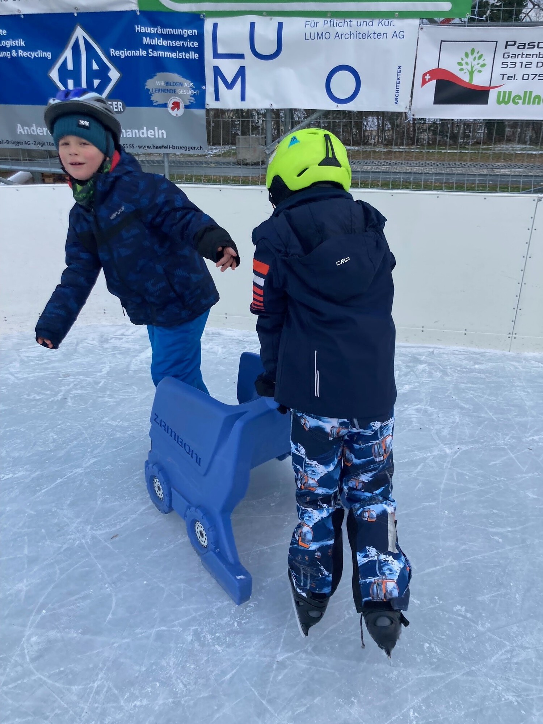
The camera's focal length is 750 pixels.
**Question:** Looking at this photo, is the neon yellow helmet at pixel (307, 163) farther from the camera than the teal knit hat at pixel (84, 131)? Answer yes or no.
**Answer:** no

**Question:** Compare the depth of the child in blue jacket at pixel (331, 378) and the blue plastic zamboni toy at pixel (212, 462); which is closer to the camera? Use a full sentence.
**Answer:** Of the child in blue jacket at pixel (331, 378) and the blue plastic zamboni toy at pixel (212, 462), the shallower in depth is the child in blue jacket.

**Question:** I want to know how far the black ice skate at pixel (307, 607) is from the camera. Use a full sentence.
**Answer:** The black ice skate at pixel (307, 607) is at a depth of 2.01 m.

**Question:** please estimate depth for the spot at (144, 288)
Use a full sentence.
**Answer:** From the lens, the spot at (144, 288) is about 2.44 m away.

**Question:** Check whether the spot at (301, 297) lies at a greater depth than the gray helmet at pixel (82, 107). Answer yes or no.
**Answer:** no

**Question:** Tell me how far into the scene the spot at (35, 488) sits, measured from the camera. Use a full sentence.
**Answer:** From where the picture was taken, the spot at (35, 488) is about 2.70 m away.

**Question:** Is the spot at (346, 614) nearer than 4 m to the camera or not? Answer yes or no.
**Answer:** yes

